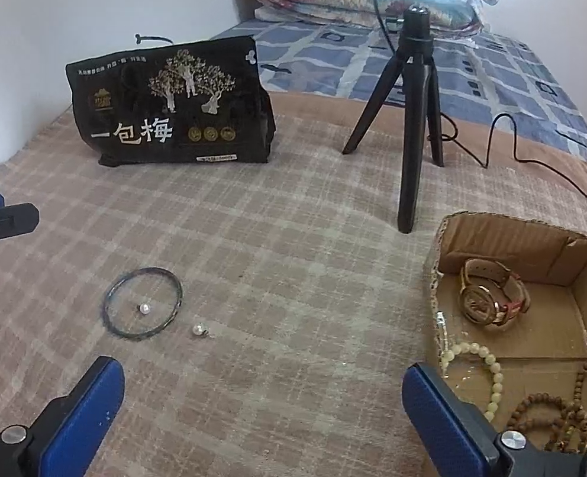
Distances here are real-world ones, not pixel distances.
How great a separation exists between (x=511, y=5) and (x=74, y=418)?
168.2 cm

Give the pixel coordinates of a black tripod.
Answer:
[415,125]

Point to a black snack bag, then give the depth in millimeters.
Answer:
(175, 110), 371 millimeters

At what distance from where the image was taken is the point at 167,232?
12.95 inches

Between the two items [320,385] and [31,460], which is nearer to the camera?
[31,460]

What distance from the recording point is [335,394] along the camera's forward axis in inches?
8.71

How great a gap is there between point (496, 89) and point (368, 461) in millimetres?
758

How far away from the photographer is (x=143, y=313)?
26.6 centimetres

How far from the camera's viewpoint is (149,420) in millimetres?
206

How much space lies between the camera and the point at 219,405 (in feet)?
0.708

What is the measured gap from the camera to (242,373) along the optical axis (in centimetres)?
23.3

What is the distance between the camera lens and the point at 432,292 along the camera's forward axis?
8.04 inches

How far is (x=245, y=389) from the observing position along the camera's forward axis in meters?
0.225

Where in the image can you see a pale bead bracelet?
[486,373]

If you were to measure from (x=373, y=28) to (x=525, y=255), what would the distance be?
36.48 inches

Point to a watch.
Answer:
(489, 299)

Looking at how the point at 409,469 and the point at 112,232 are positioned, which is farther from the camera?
the point at 112,232

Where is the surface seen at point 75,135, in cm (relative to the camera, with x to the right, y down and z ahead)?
(-33.9, -16.9, 48.6)

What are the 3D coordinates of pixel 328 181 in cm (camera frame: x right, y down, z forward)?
(3.7, -5.9, 38.0)

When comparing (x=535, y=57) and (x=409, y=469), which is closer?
(x=409, y=469)

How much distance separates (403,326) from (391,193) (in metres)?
0.160

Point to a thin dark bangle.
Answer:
[142, 302]
